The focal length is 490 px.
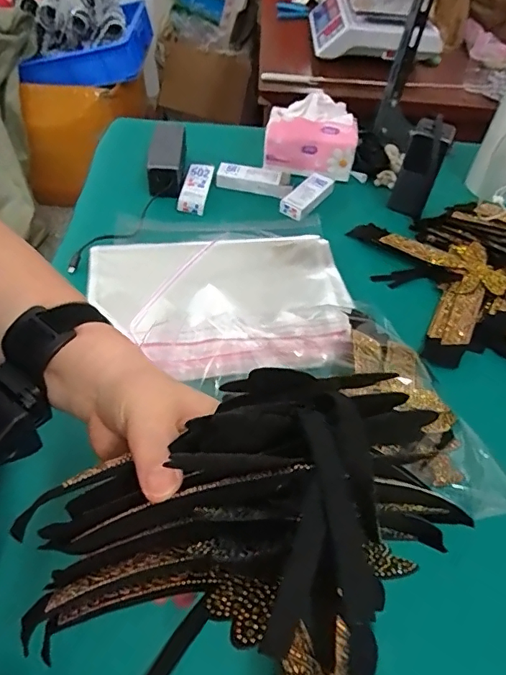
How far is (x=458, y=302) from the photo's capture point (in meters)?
0.633

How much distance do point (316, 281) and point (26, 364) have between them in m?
0.444

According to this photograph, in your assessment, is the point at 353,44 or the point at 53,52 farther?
the point at 53,52

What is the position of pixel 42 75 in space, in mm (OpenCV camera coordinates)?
(-688, -858, 1594)

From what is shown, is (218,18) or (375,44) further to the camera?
(218,18)

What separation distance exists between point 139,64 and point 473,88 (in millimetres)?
1063

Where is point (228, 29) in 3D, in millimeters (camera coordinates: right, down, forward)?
(-104, -1291, 2045)

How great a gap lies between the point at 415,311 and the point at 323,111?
1.218ft

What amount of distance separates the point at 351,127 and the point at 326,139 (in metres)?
0.050

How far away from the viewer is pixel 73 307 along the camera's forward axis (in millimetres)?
310

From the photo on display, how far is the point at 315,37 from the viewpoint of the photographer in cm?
118.6

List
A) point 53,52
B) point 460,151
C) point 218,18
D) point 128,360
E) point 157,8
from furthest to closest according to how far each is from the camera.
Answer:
point 218,18 → point 157,8 → point 53,52 → point 460,151 → point 128,360

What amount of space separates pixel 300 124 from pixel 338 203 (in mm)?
143

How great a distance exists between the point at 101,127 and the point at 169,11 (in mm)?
667

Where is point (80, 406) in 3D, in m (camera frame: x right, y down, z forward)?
(-0.102, 0.041, 0.288)

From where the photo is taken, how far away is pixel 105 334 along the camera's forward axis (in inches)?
11.83

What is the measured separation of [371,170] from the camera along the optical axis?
0.830m

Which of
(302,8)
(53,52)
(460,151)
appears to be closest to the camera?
(460,151)

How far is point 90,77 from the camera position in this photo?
1596 mm

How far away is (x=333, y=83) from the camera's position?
3.664 feet

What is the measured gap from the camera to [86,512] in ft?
0.844

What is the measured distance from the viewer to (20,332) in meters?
0.297

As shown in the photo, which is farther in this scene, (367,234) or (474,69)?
(474,69)
